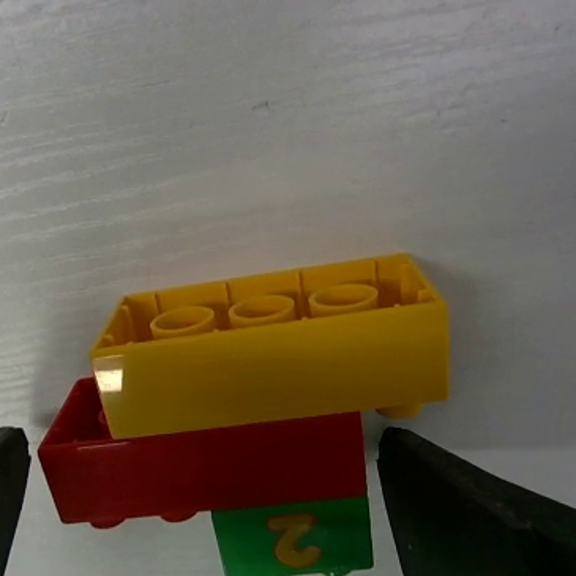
Prompt: What depth would a depth sensor at the camera report for the green lego at column 270, row 543 in centimeters?
Response: 12.7 centimeters

Prompt: How long is the green lego at column 270, row 543 please in centimeters?
Response: 3.0 centimeters

Prompt: What is the direct line distance between the green lego at column 270, row 543 and the red lego at column 104, row 480 in centimeters?
Response: 3.6 centimeters

